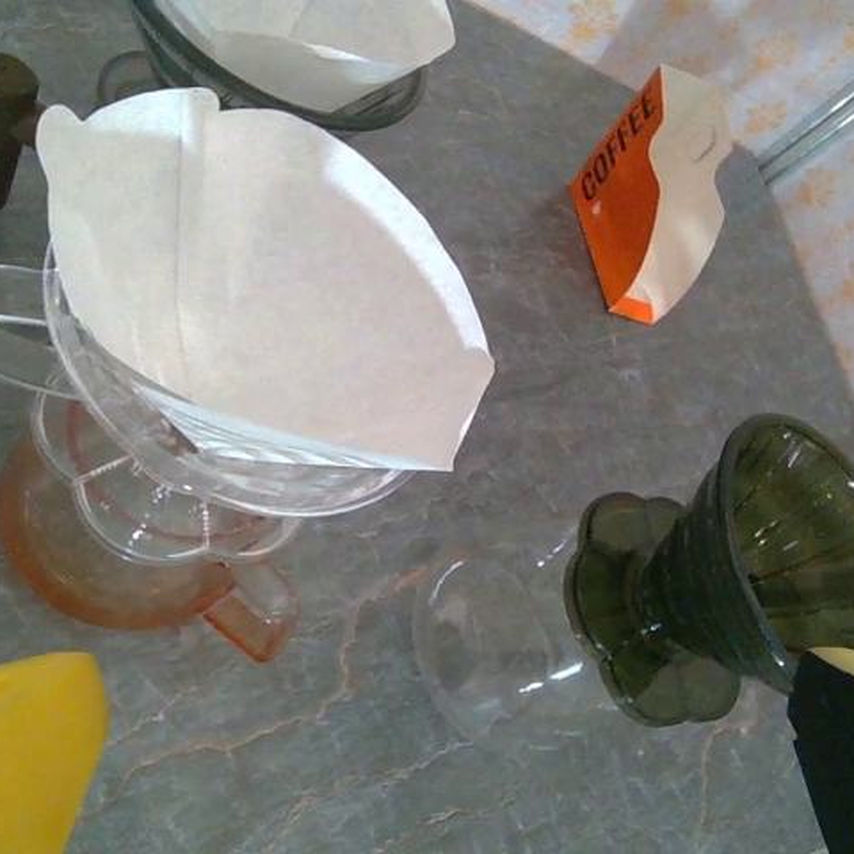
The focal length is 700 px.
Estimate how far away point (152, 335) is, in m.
0.140
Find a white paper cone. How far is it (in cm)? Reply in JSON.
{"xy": [258, 294], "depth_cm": 16.2}
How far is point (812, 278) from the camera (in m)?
0.847
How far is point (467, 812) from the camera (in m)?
0.326
